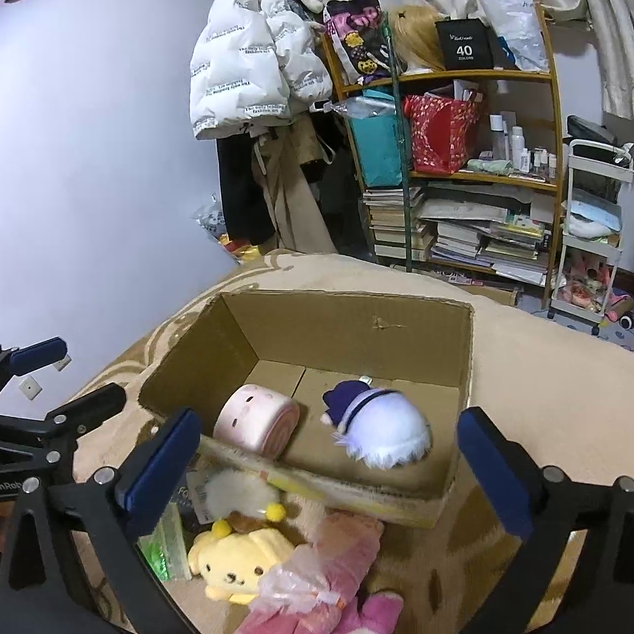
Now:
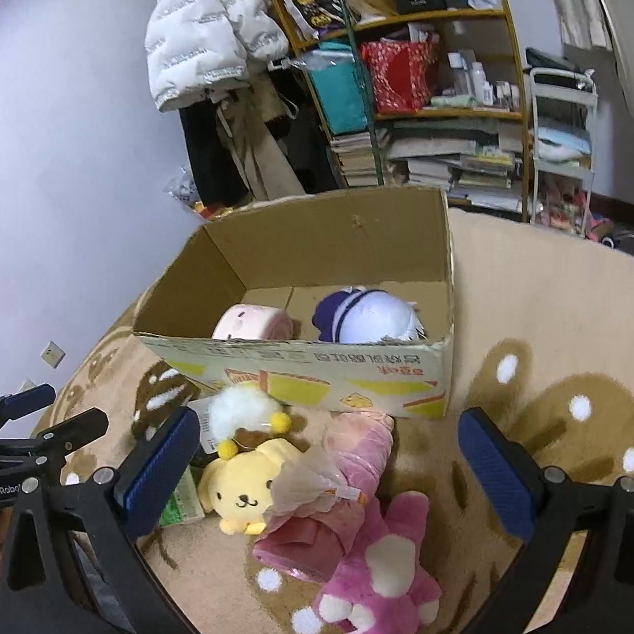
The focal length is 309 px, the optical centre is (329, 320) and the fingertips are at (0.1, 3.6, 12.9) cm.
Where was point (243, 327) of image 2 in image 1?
[250, 415]
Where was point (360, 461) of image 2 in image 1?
[345, 568]
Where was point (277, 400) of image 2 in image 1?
[275, 487]
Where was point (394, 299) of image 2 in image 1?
[405, 406]
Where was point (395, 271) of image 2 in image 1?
[411, 372]
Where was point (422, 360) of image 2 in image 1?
[421, 504]
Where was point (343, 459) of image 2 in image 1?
[329, 565]
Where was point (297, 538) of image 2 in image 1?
[276, 631]
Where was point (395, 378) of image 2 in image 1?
[390, 507]
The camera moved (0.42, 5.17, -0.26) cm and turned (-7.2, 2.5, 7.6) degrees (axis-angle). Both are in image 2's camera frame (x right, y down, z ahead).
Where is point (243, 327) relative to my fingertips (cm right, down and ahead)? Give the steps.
Match in image 1: (250, 415)
Lens distortion: too large to triangulate
Estimated depth ≈ 25.8 cm
Right of the camera = (x − centre x) × depth / focal length = (243 − 329) × 25.8 / 309 = -7.2 cm
Down from the camera = (y − centre y) × depth / focal length = (327 − 320) × 25.8 / 309 = 0.6 cm
Offset = (right, down, depth) − fingertips = (-7.2, 0.6, 25.8) − (0.1, 3.6, 12.9) = (-7.3, -3.0, 12.9) cm
Would the fingertips close on that exact spot? no
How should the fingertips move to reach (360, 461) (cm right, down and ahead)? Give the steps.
Match in image 1: (345, 568)
Lens distortion: too large to triangulate
Estimated depth ≈ 17.2 cm
Right of the camera ≈ 1.9 cm
Down from the camera ≈ 8.5 cm
Offset = (right, down, depth) − fingertips = (1.9, 8.5, 17.2) − (0.1, 3.6, 12.9) = (1.8, 4.9, 4.3) cm
Would the fingertips close on that exact spot? no
